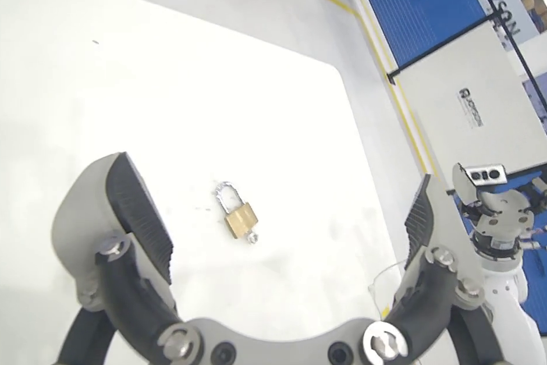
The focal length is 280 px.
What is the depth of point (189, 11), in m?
1.433
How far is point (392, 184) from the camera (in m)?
2.404
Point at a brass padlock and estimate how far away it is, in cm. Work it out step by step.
Location: (241, 219)
Edge pixels: (221, 183), (253, 243)
Span in the image = √((253 − 221)² + (243 − 183)²) = 68 px
Physical span ≈ 9.6 cm
Depth = focal length × physical span ÷ span in the image = 280 × 9.6 ÷ 68 = 39.5 cm
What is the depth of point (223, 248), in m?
0.366
